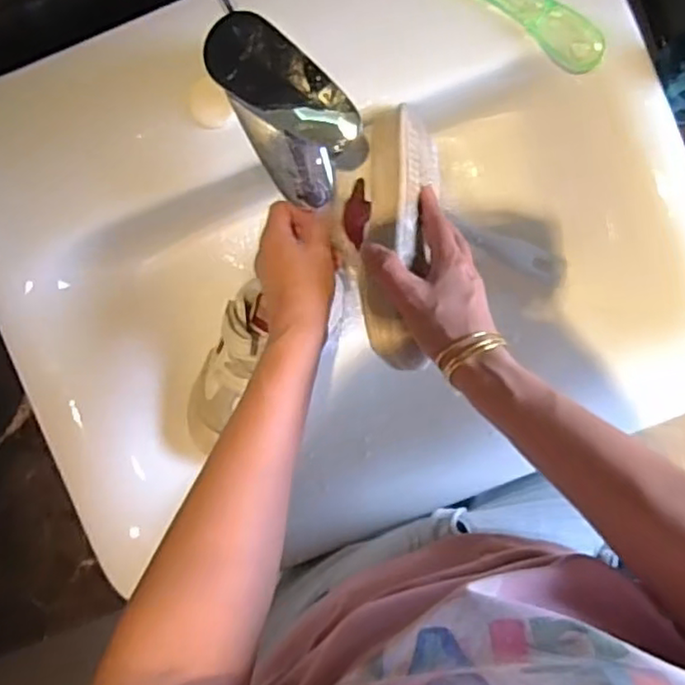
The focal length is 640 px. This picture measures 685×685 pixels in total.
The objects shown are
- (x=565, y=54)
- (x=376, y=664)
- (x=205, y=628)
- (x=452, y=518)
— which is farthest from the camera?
(x=565, y=54)

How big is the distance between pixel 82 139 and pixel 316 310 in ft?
0.915

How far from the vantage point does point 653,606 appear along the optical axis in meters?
0.329

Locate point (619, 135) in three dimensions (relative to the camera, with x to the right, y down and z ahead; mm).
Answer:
(221, -165, 485)

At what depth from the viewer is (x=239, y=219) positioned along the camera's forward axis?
602mm

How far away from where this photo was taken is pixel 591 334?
517 millimetres

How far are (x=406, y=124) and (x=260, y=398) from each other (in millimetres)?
217

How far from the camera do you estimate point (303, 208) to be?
44.5cm

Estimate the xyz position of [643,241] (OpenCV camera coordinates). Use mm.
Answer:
(245, -82, 498)

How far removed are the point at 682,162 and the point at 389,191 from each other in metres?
0.233

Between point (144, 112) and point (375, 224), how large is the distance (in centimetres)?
25.9

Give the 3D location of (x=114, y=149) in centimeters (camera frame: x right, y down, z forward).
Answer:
(-19.3, -16.6, 55.6)

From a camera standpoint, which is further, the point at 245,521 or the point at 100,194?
the point at 100,194

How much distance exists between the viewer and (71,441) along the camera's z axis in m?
0.541

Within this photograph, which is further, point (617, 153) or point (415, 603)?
point (617, 153)

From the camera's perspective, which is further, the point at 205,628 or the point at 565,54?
the point at 565,54

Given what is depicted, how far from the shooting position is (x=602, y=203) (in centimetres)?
51.5

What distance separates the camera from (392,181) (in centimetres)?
43.2

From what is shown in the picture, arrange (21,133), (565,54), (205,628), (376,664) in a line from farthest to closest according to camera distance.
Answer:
1. (21,133)
2. (565,54)
3. (205,628)
4. (376,664)

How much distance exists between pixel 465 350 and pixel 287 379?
0.352 ft

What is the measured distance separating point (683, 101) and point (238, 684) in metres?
0.502

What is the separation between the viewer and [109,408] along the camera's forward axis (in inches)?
21.93

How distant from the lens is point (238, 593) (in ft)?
1.106
